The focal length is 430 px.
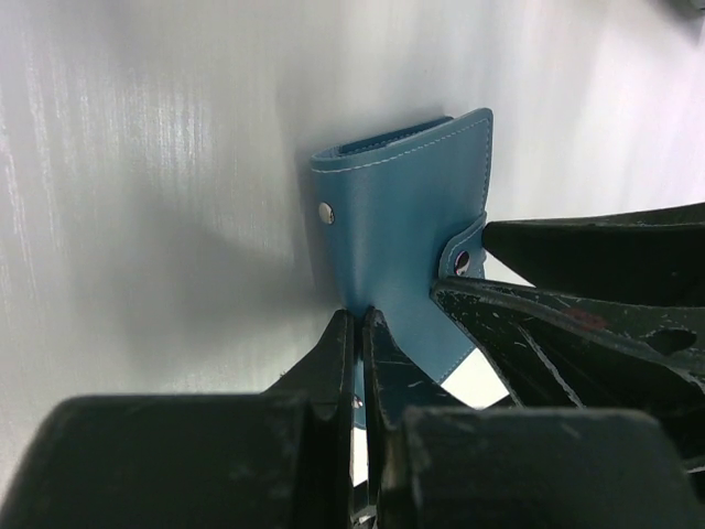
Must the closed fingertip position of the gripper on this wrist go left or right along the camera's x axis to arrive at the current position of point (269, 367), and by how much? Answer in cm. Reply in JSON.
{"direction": "left", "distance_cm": 3.1}

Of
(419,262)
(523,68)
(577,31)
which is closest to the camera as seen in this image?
(419,262)

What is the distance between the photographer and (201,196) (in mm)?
112

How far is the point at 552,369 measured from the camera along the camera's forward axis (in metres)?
0.129

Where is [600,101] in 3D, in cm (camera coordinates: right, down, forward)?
(14.4, -9.7, 25.3)

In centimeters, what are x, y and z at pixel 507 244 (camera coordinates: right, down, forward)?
(6.0, -0.8, 17.2)

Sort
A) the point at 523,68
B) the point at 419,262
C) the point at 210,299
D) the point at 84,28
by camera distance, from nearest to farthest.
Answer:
the point at 84,28, the point at 210,299, the point at 419,262, the point at 523,68

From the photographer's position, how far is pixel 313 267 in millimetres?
143

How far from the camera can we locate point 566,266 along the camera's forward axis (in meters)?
0.161

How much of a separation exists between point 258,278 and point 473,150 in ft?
0.291

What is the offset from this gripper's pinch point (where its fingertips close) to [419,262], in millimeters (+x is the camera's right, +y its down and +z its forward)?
(21, -20, 4)

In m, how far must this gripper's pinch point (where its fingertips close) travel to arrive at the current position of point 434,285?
0.031

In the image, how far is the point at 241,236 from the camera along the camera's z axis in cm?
12.3

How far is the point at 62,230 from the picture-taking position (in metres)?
0.093

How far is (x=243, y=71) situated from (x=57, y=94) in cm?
4.2

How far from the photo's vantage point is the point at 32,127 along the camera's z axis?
0.279ft

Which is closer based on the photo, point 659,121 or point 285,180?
point 285,180

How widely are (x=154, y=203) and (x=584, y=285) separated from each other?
14.7cm

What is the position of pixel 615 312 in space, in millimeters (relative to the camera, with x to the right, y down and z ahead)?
(67, 12, 111)

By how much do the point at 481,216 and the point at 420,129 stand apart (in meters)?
0.044

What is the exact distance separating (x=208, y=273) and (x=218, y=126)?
40 millimetres

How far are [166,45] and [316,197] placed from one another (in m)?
0.057

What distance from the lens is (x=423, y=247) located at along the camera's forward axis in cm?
15.2

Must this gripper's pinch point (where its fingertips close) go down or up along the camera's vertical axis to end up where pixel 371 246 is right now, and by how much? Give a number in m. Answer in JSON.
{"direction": "up", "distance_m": 0.025}

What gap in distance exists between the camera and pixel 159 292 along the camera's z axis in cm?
11.2

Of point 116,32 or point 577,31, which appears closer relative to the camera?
point 116,32

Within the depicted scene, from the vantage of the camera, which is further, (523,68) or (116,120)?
(523,68)
